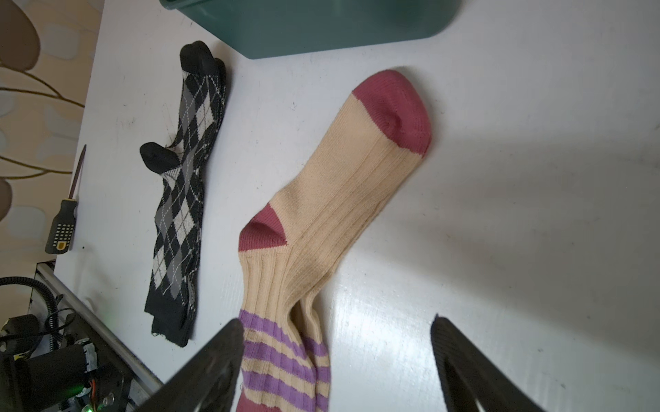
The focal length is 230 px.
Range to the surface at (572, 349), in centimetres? about 13cm
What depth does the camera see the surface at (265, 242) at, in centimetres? about 21cm
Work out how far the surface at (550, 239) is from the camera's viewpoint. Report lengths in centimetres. about 13cm
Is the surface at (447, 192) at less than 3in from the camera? nope
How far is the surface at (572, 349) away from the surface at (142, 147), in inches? about 16in
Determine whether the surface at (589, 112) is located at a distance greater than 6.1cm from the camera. yep
